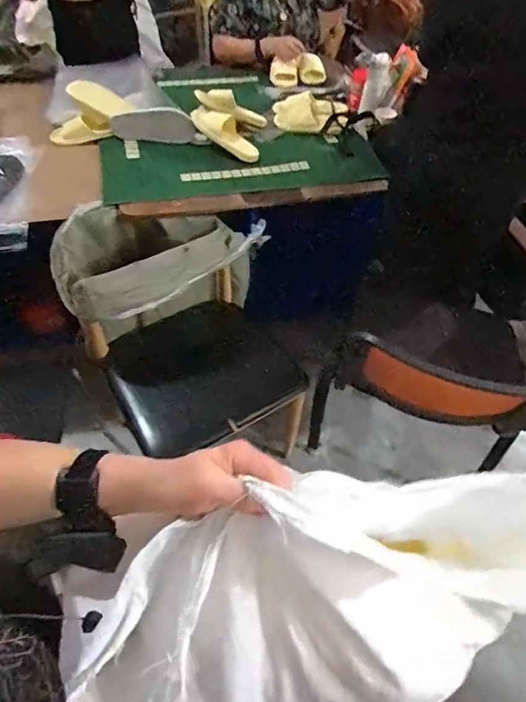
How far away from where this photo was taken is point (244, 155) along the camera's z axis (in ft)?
5.624

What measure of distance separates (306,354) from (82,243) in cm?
78.1

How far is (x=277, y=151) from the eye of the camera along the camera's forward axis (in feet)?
5.847

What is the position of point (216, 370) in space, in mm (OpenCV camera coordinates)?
(-154, 63, 1605)

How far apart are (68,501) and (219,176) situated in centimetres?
137.9

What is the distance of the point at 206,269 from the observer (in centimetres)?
130.4

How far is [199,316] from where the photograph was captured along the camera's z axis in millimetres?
1589

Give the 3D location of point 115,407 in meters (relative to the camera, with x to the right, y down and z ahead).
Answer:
(-0.472, 0.182, 1.545)

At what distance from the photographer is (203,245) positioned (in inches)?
51.87

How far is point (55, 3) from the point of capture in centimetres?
195.3

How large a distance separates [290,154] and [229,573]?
163.5 cm

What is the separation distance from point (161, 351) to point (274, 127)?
3.157ft

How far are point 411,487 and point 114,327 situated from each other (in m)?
1.284

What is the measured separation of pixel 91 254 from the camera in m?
1.492

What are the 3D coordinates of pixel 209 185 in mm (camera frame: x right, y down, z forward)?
(-180, -558, 1629)

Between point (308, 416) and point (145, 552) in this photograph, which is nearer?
point (145, 552)

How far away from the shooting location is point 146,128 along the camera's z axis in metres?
1.693

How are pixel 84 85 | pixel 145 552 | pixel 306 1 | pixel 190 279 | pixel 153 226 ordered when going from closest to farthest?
pixel 145 552, pixel 190 279, pixel 153 226, pixel 84 85, pixel 306 1

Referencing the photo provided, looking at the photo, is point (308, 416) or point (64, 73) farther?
point (64, 73)

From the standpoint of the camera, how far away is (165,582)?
42.4 cm

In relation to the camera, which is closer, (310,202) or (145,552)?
(145,552)

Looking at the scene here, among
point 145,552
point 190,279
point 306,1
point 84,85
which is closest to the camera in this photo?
point 145,552

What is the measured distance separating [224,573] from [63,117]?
5.661 feet
